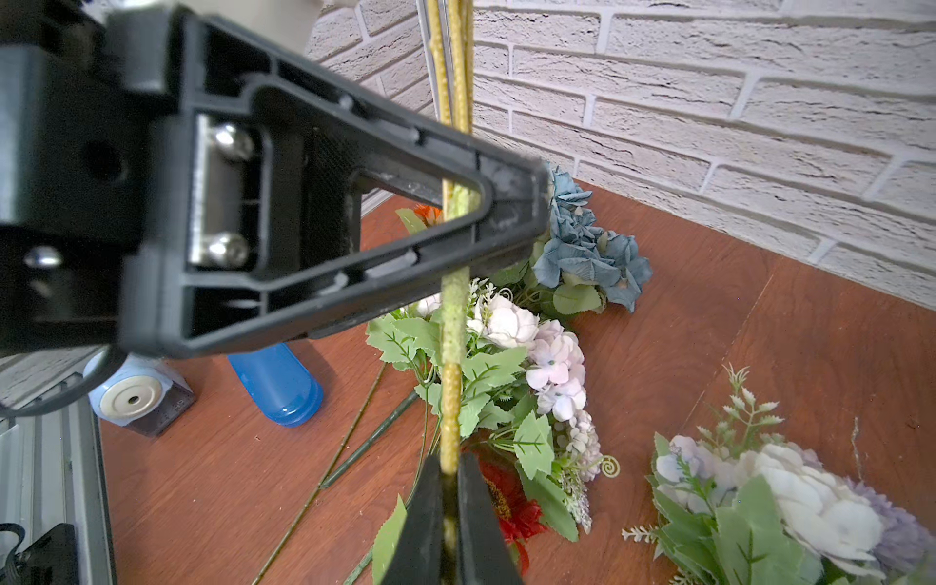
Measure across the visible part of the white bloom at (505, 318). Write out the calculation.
True size ≈ 3.2 cm
Edge pixels: (493, 342), (514, 304)
Size in pixels = √((514 − 493)² + (342 − 304)²) = 43 px
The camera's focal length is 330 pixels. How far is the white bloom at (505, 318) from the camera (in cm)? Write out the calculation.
Depth = focal length × true size / size in pixels = 330 × 3.2 / 43 = 24.6 cm
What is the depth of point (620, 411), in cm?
31.3
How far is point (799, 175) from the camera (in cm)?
36.3
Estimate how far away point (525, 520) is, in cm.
24.1
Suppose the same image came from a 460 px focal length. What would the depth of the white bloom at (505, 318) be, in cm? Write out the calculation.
Depth = focal length × true size / size in pixels = 460 × 3.2 / 43 = 34.2 cm
